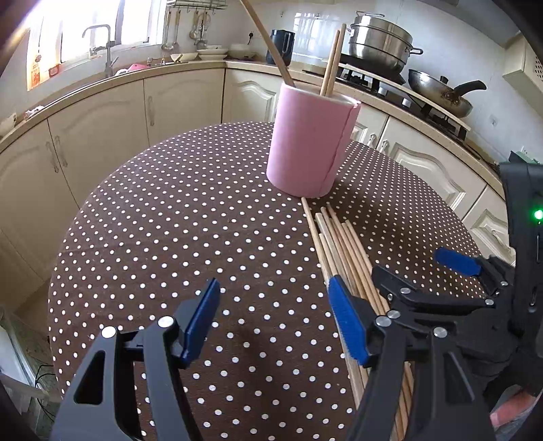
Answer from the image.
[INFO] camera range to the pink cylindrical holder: 7in
